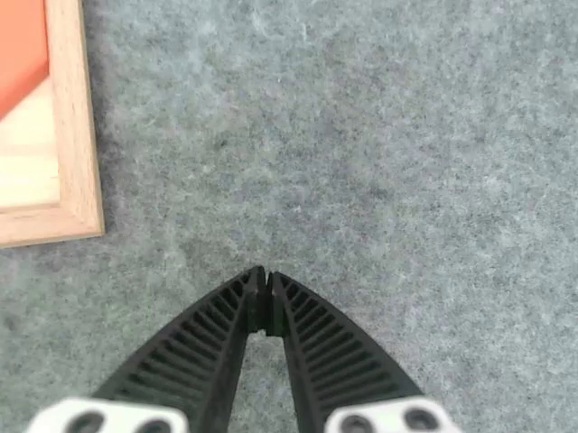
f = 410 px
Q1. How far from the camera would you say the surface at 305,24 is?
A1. Roughly 164 millimetres.

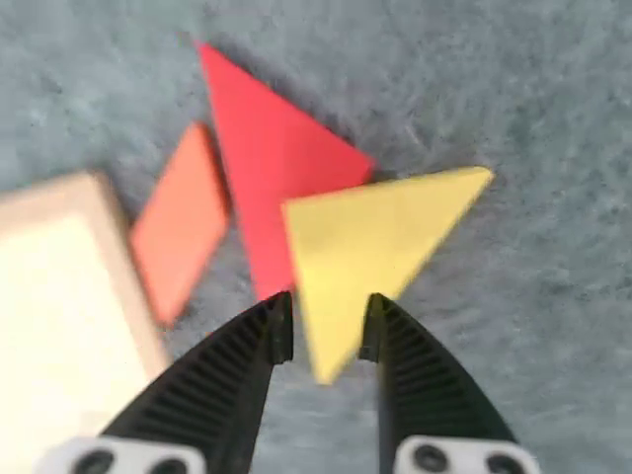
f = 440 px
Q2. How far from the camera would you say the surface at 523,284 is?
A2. Roughly 158 millimetres.

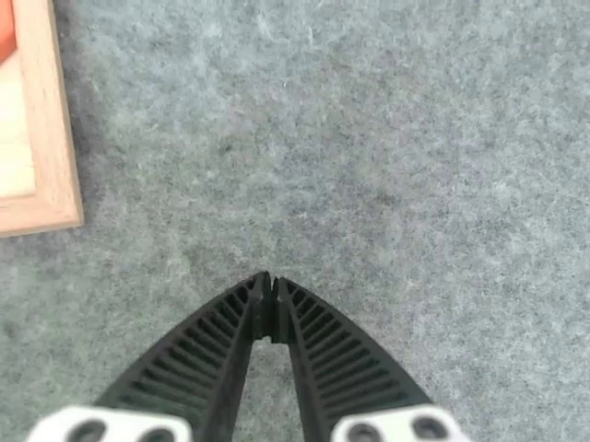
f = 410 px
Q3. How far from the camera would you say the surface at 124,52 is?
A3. Roughly 145 millimetres.

